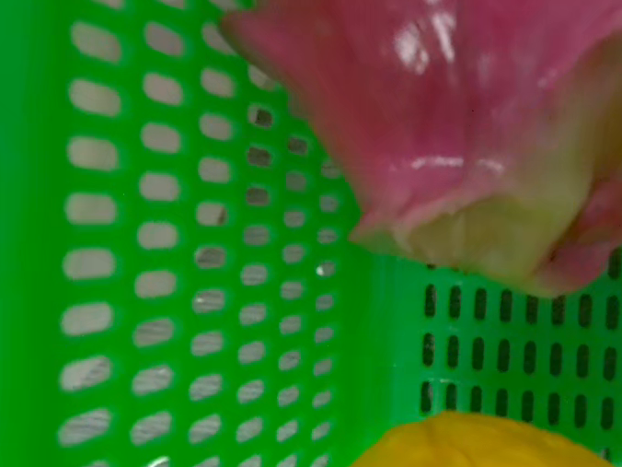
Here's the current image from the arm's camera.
If you measured from the camera, would the point at column 273, row 309 or the point at column 455, row 142 be closer?
Answer: point at column 455, row 142
Using depth, how far is the point at column 273, row 309 from the point at column 529, row 205 in cm?
Answer: 6.6
what is the distance from camera to the point at column 251, row 271 minus the distance to the point at column 529, row 205
(in cm)
Answer: 5.0
how far away is the point at column 429, row 4 from the point at column 455, row 142
(in cm)
Answer: 1.6
I want the one farther from the camera, the point at column 429, row 4 or the point at column 138, row 286.
Answer: point at column 138, row 286
Can you tell how far the point at column 469, row 114 is from the camera in cm?
Answer: 7.7
